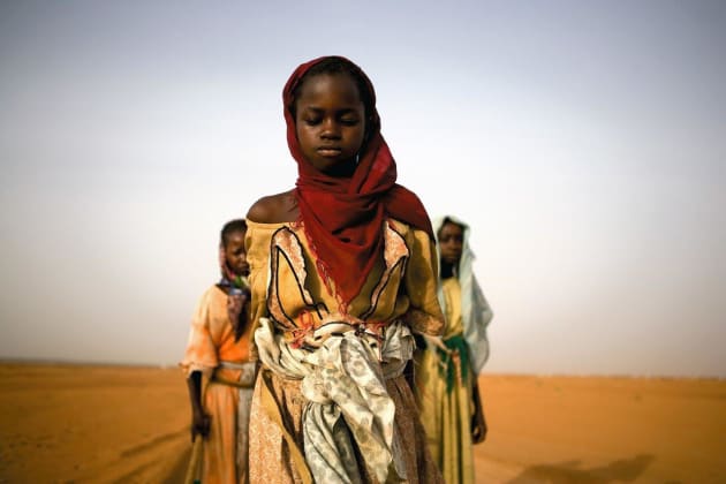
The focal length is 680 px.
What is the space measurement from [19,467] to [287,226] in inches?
334

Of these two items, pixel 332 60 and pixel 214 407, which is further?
pixel 214 407

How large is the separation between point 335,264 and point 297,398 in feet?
1.86

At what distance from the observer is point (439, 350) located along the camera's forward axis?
6809 millimetres

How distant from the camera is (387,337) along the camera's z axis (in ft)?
9.09

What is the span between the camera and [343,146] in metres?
2.72

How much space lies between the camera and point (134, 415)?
16703 millimetres

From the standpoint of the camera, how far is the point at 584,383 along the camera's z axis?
2762 centimetres

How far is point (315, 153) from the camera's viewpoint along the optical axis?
9.04ft

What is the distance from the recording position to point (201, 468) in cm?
592

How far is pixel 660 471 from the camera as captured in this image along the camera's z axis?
10.4 meters

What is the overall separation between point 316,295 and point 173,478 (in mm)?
7546

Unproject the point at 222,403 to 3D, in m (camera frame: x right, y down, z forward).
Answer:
(-1.22, 1.41, 5.98)

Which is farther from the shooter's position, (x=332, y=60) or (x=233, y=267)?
(x=233, y=267)

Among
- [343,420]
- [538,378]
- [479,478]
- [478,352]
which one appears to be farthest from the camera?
[538,378]

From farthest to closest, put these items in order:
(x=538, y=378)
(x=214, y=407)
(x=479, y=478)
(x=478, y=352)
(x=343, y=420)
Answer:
(x=538, y=378) → (x=479, y=478) → (x=478, y=352) → (x=214, y=407) → (x=343, y=420)

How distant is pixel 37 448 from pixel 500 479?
714cm

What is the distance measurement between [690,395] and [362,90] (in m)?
19.8

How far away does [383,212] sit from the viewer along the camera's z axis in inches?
111

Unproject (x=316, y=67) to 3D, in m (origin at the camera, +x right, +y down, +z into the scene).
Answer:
(-0.19, -0.71, 2.78)

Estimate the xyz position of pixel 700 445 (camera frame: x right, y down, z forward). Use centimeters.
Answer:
(616, 372, 1250)

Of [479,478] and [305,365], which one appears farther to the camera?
[479,478]

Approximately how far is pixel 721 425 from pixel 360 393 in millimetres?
14332
